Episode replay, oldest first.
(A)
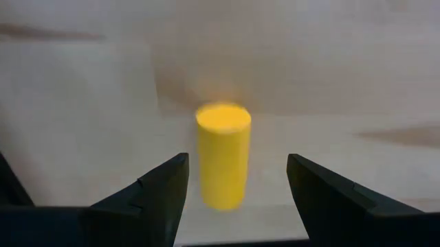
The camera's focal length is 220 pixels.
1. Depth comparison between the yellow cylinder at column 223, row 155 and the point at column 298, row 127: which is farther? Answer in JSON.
{"answer": "point at column 298, row 127"}
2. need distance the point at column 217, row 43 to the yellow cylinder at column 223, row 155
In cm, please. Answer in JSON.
{"answer_cm": 5.8}
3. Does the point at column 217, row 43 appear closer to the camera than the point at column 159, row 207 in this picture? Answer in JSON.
{"answer": false}
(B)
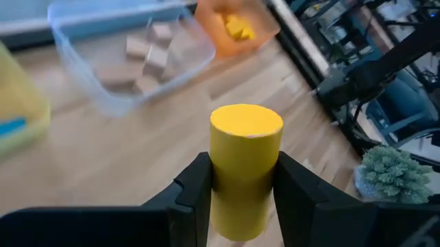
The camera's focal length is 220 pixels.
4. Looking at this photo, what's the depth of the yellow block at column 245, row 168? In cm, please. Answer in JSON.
{"answer_cm": 8.8}
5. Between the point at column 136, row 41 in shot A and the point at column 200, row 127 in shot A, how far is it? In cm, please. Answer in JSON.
{"answer_cm": 5.4}
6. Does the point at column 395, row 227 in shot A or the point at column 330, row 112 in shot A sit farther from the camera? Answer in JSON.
{"answer": "point at column 330, row 112 in shot A"}
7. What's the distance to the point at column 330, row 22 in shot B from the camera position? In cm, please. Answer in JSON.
{"answer_cm": 257.4}
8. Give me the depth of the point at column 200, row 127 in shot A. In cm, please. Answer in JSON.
{"answer_cm": 11.8}
